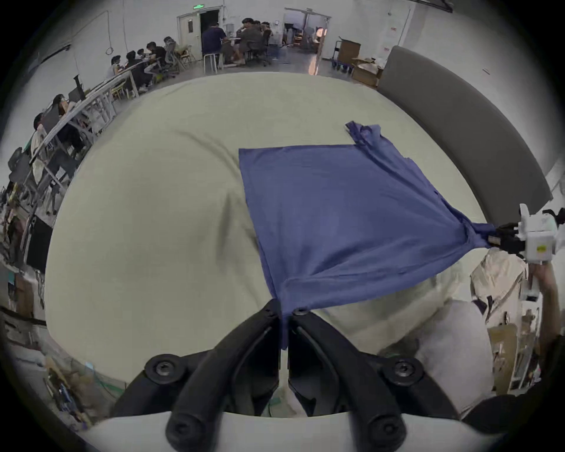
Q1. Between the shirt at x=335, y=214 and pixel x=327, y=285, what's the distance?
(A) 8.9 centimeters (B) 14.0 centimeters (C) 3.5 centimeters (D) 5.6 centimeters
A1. B

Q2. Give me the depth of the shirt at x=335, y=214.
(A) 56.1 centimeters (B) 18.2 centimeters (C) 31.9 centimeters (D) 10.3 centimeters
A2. C

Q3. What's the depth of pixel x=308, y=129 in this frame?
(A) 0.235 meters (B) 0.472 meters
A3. B

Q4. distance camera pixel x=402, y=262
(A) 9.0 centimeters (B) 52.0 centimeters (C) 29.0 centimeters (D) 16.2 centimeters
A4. C

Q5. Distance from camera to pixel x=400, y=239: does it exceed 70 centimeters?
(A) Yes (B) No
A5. B

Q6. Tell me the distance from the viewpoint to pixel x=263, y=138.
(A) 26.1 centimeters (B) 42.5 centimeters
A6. B

